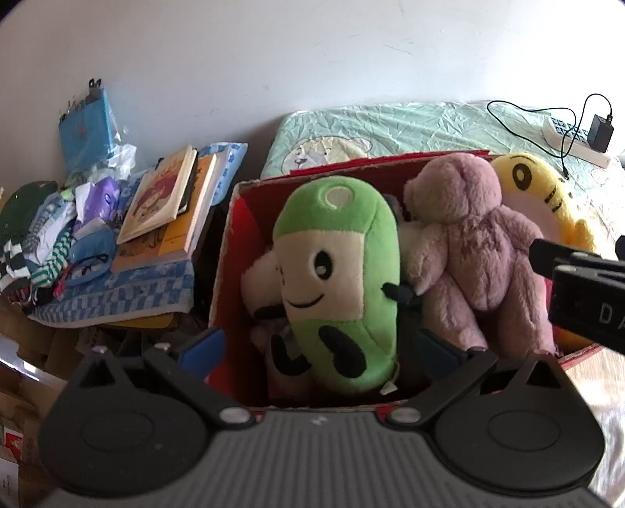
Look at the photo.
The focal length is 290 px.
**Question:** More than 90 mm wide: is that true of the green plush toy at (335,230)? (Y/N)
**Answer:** N

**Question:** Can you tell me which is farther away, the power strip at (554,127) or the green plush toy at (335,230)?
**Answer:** power strip

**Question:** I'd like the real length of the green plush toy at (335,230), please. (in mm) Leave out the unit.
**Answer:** 119

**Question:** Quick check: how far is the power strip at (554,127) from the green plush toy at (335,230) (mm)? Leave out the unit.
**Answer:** 564

